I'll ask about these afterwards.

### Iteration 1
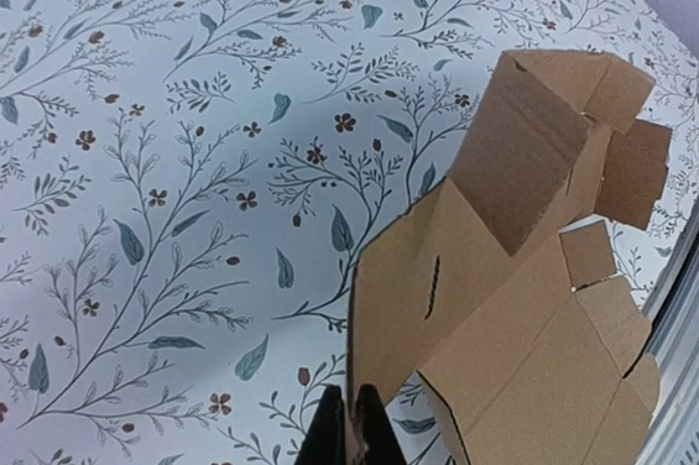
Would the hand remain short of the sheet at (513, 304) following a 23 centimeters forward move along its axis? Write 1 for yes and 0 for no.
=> 0

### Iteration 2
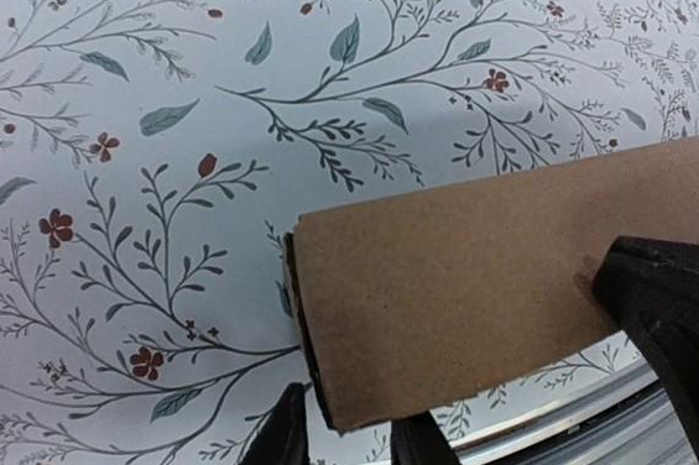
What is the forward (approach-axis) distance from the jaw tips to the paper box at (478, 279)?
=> approximately 1.2 centimeters
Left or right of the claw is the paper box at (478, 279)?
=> right
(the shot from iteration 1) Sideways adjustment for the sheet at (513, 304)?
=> 9.7 centimeters to the right
